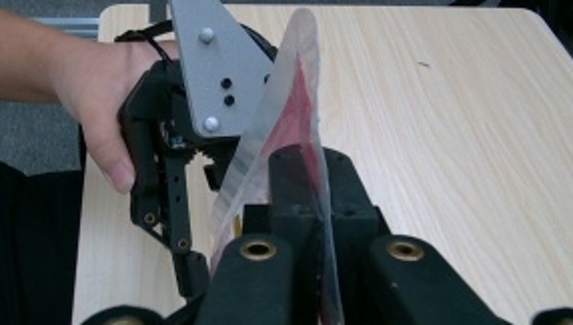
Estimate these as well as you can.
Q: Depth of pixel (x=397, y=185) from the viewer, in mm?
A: Approximately 430 millimetres
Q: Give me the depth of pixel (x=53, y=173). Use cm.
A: Approximately 47.9 centimetres
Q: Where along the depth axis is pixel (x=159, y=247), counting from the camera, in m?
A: Approximately 0.358 metres
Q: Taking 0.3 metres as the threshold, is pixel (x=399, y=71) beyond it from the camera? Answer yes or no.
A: Yes
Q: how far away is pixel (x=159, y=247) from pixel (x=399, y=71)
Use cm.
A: Approximately 33.9 centimetres
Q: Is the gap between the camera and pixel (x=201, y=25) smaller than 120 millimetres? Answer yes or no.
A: No
